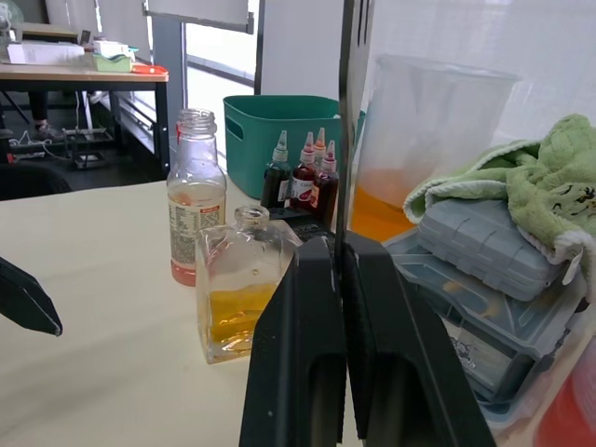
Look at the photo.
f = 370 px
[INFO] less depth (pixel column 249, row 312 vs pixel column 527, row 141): pixel column 249, row 312
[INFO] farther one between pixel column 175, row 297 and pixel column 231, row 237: pixel column 175, row 297
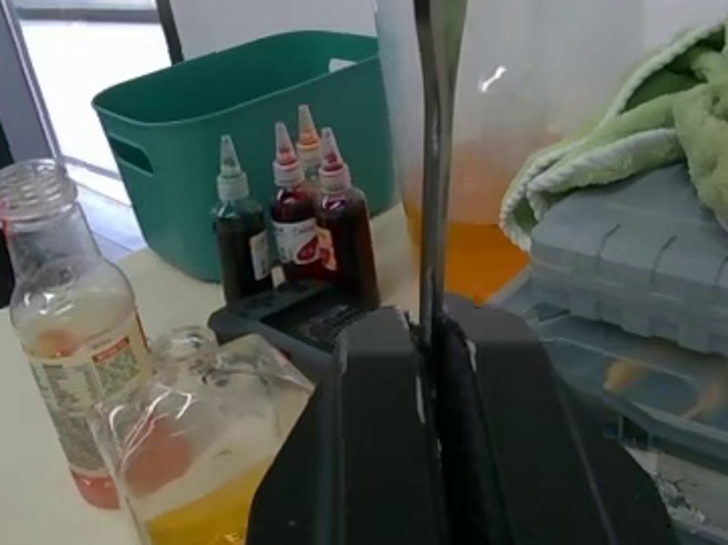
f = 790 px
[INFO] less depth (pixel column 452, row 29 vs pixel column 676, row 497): pixel column 452, row 29
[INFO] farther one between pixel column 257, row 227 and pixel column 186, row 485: pixel column 257, row 227
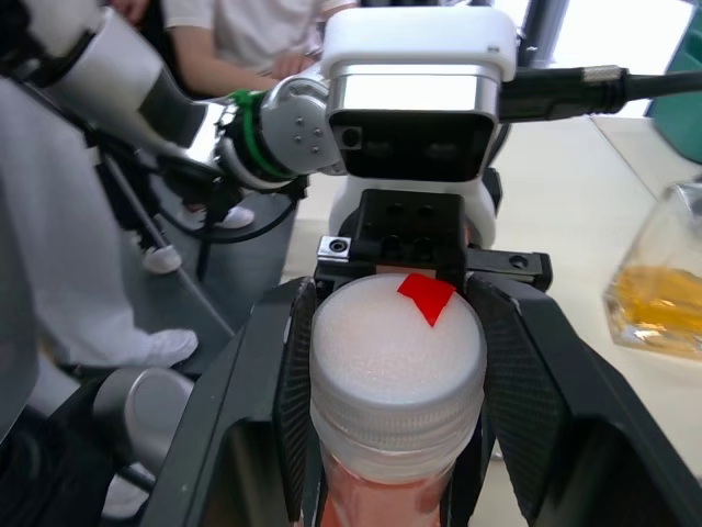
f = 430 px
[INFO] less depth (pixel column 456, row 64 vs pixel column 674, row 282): pixel column 456, row 64
